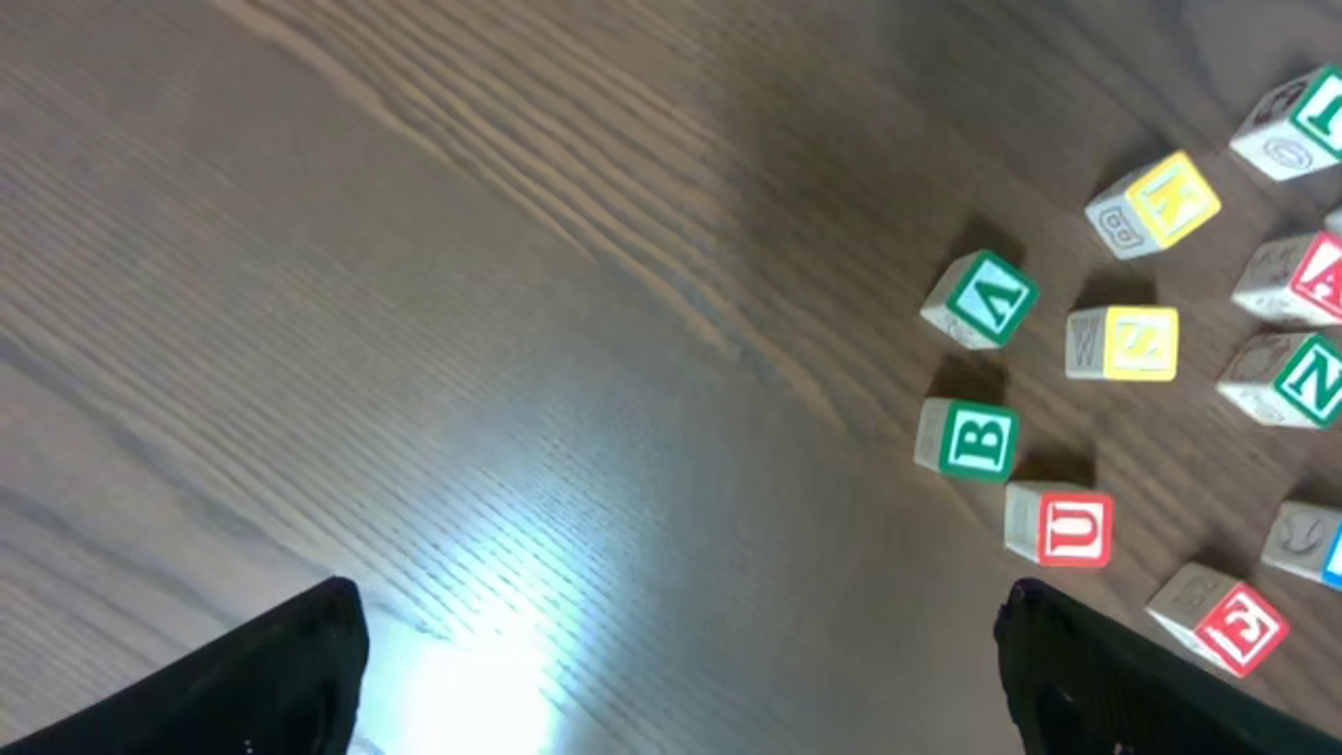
The span of the yellow block at pixel (x=1171, y=198) from edge to edge is 0.030 metres.
From the viewpoint of this photo, the yellow block at pixel (x=1171, y=198) is 0.278 metres away.
